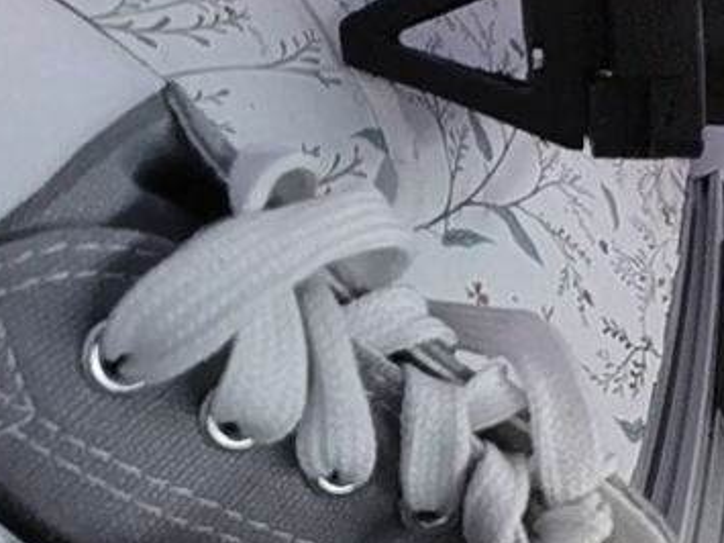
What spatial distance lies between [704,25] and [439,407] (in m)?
0.129

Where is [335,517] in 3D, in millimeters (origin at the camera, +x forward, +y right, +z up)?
(88, -3, -32)

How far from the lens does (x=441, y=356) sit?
10.2 cm

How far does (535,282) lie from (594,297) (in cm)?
4.6

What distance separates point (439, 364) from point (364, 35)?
13.8cm

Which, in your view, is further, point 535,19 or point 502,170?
point 502,170

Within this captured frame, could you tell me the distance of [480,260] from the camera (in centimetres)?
22.4

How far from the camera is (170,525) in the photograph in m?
0.080

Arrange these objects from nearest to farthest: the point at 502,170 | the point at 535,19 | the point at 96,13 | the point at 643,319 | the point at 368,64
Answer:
the point at 96,13 < the point at 535,19 < the point at 368,64 < the point at 502,170 < the point at 643,319

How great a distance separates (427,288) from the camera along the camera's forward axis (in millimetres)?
198

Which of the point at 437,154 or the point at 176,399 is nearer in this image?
the point at 176,399

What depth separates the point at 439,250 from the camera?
21.0 centimetres

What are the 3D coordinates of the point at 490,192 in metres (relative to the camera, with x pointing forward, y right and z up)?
(0.247, 0.046, 0.028)

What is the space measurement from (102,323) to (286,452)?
0.093 feet

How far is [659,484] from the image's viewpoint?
10.41 inches

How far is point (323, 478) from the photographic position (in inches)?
3.38

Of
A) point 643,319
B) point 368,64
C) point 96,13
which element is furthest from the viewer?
point 643,319

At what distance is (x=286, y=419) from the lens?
0.271 feet

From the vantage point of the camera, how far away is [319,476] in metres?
0.086

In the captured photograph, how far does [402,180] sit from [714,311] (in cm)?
28.7

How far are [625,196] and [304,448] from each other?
0.314m

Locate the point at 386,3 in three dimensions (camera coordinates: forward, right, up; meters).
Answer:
(0.201, 0.009, 0.081)

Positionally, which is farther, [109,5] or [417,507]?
[109,5]
